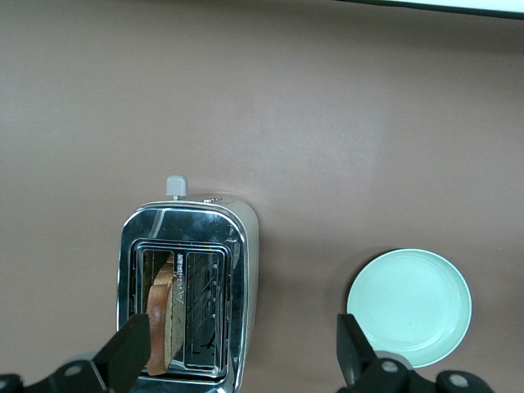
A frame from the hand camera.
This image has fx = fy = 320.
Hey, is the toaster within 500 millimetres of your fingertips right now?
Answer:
Yes
